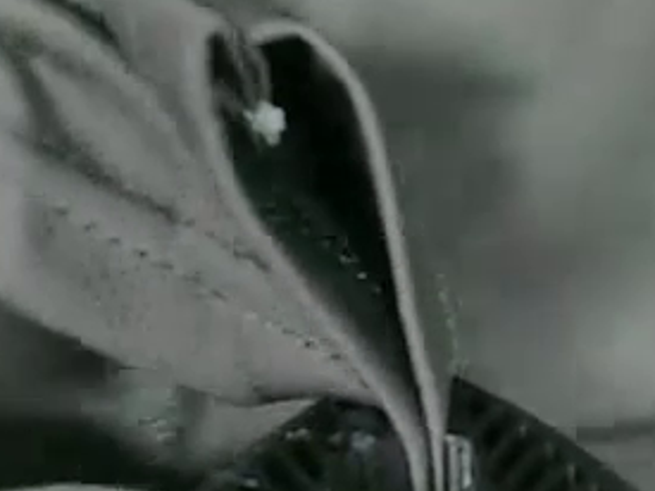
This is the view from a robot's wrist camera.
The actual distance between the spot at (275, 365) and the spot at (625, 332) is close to two inches.
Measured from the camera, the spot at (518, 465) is five inches away.
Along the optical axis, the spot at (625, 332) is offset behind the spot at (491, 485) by one inch.
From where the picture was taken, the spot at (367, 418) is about five inches away.
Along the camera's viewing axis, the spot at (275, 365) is six inches out.
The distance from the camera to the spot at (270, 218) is five inches.
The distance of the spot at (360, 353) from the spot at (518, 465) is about one inch.
